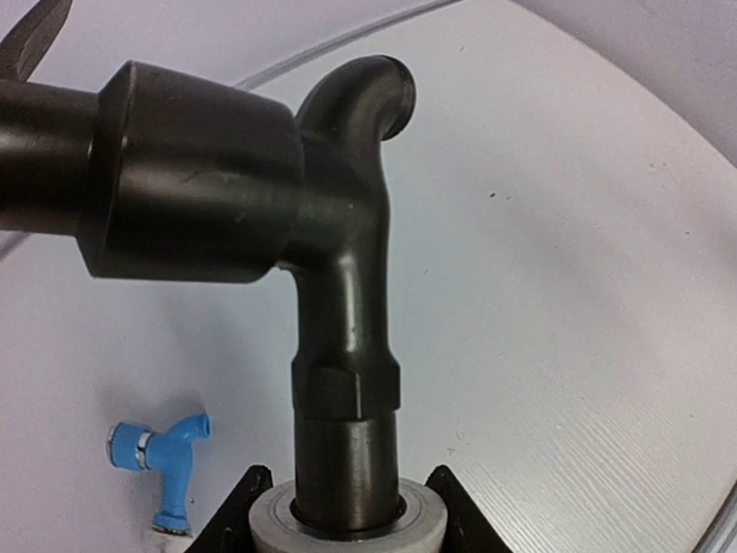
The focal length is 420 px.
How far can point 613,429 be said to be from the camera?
0.983ft

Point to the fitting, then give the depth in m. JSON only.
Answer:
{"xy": [346, 527], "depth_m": 0.063}

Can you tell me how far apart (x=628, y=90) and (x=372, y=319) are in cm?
63.9

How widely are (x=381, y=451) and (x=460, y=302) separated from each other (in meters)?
0.30

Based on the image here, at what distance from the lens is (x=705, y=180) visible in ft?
1.38

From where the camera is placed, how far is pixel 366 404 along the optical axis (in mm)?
66

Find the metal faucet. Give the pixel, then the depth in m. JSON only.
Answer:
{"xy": [341, 291], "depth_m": 0.067}

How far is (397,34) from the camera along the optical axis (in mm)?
541

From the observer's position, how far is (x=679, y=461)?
11.04 inches

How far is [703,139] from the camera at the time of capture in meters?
0.46

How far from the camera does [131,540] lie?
0.26 meters

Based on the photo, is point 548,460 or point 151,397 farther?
point 151,397

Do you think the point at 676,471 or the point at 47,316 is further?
the point at 47,316

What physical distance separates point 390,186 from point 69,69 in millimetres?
387

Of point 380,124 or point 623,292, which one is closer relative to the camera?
point 380,124

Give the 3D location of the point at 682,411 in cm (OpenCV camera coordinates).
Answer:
(29.3, 12.6, 30.0)

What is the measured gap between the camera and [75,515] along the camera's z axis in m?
0.27

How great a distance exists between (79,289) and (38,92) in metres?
0.41

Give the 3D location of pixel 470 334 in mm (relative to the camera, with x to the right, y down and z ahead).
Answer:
(86, 48, 342)
